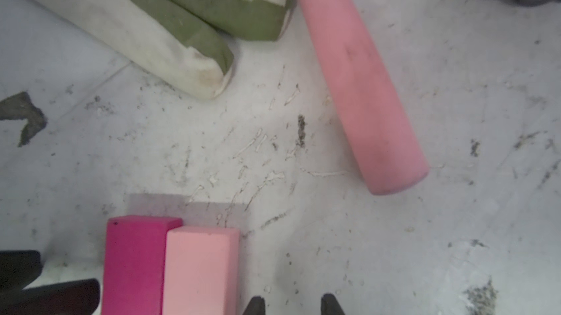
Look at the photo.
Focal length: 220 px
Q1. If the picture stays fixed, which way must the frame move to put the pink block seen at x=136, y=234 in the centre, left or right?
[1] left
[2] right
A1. 1

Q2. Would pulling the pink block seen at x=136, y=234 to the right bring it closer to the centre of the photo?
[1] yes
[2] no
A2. 1

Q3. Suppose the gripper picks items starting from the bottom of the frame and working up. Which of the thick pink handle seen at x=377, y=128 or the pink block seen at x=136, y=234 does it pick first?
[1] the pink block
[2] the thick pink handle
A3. 1

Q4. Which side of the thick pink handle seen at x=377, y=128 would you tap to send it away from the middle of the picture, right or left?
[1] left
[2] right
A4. 1

